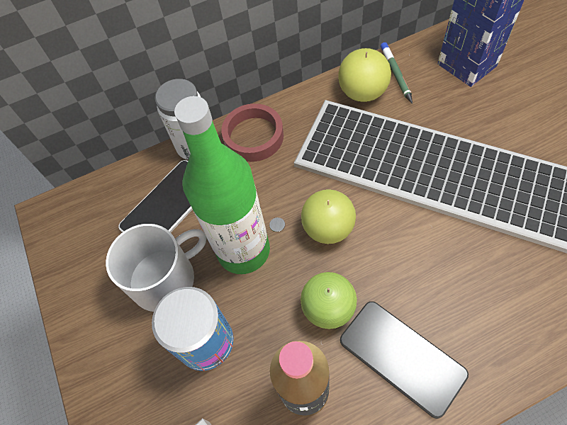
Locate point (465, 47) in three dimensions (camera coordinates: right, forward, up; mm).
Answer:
(278, 759, 253)

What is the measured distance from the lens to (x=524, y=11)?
0.87 m

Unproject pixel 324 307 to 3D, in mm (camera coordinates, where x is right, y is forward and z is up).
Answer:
(49, 589, -112)

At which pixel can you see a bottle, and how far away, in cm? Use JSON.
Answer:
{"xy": [300, 377], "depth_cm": 44.6}

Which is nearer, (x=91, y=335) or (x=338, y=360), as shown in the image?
(x=338, y=360)

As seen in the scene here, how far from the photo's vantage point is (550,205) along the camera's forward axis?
0.68 m

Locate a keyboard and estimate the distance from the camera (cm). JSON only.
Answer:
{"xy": [440, 173], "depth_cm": 71.3}

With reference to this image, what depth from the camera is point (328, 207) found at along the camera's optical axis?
2.109 feet

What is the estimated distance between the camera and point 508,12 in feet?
2.29

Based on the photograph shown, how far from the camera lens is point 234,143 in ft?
2.49

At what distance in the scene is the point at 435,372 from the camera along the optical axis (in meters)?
0.59

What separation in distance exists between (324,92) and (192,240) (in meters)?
0.33

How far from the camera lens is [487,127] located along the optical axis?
0.76 meters

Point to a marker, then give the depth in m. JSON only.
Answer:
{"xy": [397, 71], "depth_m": 0.817}

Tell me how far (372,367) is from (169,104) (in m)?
0.43

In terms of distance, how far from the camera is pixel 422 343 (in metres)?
0.61

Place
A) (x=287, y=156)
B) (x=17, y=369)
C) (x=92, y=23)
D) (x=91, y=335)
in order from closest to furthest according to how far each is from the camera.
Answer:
1. (x=91, y=335)
2. (x=287, y=156)
3. (x=92, y=23)
4. (x=17, y=369)

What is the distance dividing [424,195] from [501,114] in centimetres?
20.6

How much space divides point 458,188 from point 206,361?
41.4 centimetres

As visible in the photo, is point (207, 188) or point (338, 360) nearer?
point (207, 188)
